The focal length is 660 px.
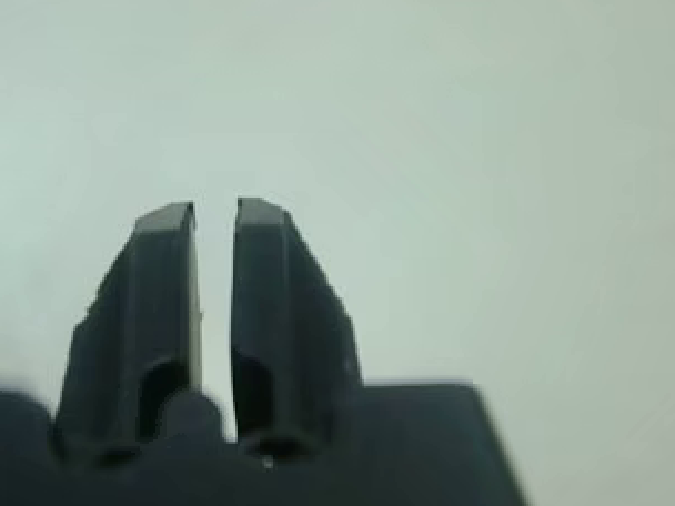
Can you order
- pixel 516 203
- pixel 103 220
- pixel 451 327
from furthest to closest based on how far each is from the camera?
pixel 516 203, pixel 451 327, pixel 103 220

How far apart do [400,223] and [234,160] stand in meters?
0.075

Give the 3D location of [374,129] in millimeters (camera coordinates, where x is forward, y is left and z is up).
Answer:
(318, -17, 58)

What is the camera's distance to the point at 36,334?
0.197 meters

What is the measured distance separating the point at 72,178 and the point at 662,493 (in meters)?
0.243

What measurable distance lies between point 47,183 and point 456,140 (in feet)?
0.645

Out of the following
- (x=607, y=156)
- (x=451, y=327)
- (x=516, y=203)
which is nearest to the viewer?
(x=451, y=327)

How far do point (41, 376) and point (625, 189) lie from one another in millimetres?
296

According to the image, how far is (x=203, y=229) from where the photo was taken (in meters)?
0.246

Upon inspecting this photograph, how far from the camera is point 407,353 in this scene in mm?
252

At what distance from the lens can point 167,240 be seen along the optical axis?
0.096 metres

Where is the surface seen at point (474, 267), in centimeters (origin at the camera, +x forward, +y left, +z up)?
(29.1, -5.6, -0.6)

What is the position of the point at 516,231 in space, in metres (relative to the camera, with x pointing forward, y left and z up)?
(0.314, -0.078, 0.010)

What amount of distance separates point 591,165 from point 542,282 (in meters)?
0.095

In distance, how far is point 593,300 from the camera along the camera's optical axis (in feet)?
1.002

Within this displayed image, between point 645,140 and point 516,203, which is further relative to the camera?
point 645,140

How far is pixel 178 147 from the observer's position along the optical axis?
10.45 inches

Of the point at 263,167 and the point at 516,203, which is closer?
the point at 263,167

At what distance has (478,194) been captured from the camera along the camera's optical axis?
318 mm

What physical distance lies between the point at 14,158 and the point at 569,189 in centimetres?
25.7

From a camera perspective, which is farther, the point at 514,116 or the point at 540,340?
the point at 514,116

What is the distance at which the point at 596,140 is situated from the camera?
37.9 centimetres

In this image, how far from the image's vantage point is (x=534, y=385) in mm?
266
